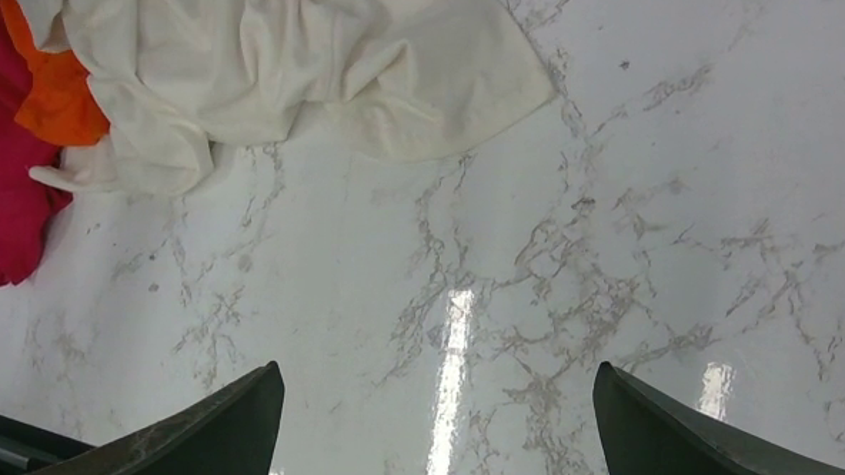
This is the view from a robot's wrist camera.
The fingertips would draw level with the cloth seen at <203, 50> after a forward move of 0.30 meters.
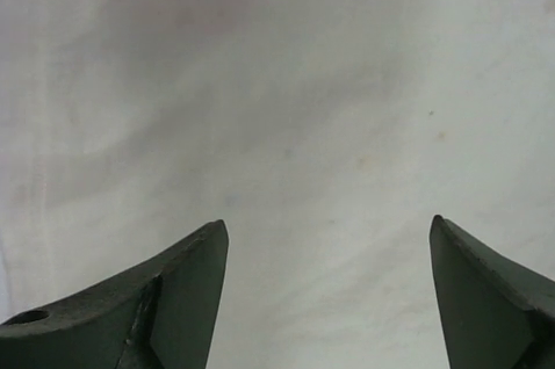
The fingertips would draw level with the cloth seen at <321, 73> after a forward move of 0.11 meters.
